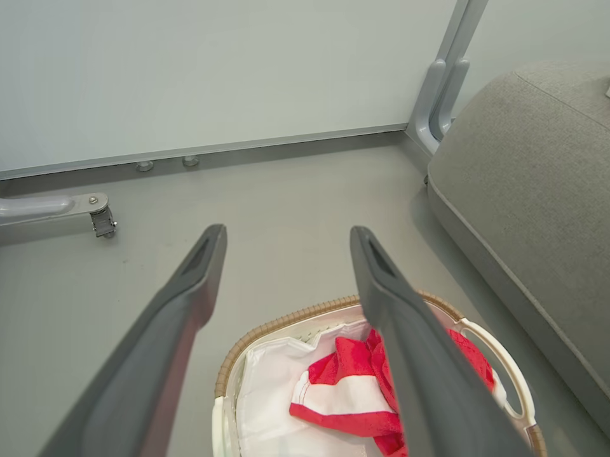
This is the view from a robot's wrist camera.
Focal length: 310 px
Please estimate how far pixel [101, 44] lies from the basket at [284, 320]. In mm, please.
474 mm
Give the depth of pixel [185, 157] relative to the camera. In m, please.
0.674 m
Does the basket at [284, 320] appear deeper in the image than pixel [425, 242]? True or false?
false
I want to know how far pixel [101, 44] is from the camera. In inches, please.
16.5 in
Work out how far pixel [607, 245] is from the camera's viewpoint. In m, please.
0.340 m
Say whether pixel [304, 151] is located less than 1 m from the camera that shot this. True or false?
true
